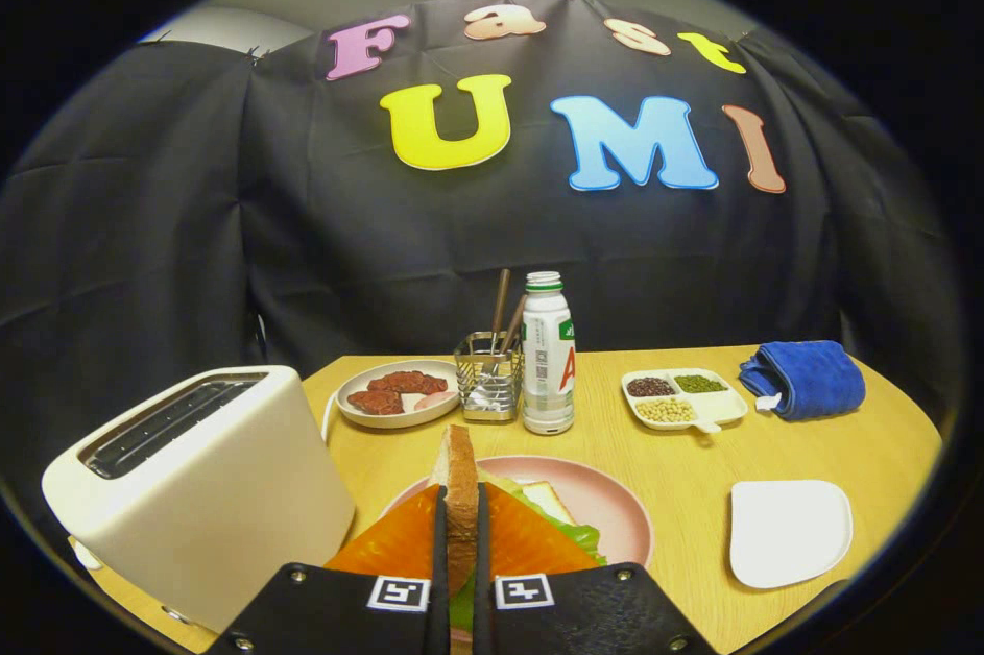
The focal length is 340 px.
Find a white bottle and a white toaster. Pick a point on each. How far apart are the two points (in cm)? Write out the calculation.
White bottle: at (548, 354), depth ≈ 35.6 cm
White toaster: at (208, 475), depth ≈ 12.1 cm
Difference in the image plane ≈ 22.3 cm
Depth difference = 35.6 - 12.1 = 23.5 cm
Distance = √(difference in the image plane² + depth difference²) = √(22.3² + 23.5²) = 32.4 cm
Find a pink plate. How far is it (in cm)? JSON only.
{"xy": [619, 506], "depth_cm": 23.9}
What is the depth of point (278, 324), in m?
0.87
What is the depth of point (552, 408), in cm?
38.0
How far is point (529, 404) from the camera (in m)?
0.39
